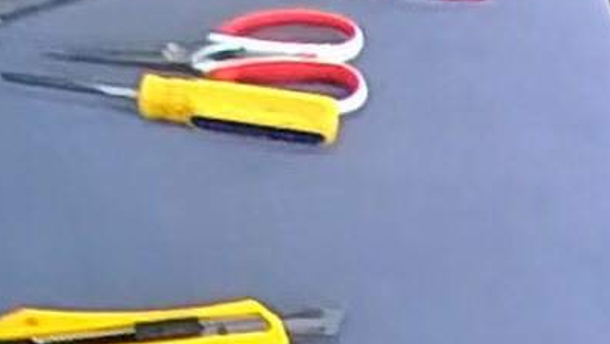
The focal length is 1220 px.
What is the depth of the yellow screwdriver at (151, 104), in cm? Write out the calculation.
Edges: (3, 78), (341, 122)
True size across the line of sight ≈ 19.7 cm
Apparent size = √((341 − 3)² + (122 − 78)²) = 341 px
Distance from the camera = focal length × true size ÷ apparent size = 1220 × 19.7 ÷ 341 = 70.5 cm
